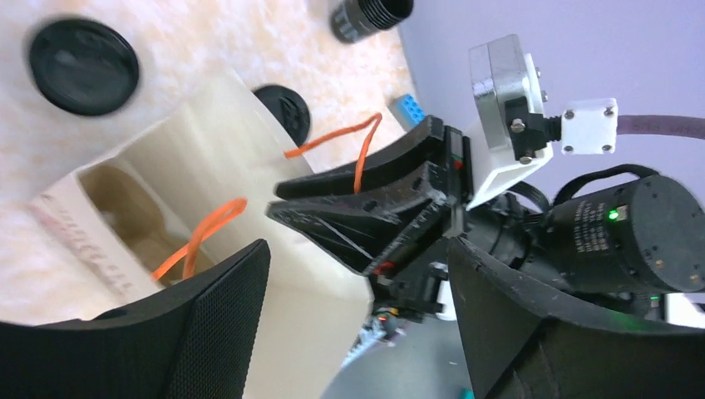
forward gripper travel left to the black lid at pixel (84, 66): 25.6 cm
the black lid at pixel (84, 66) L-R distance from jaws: 28.1 cm to the left
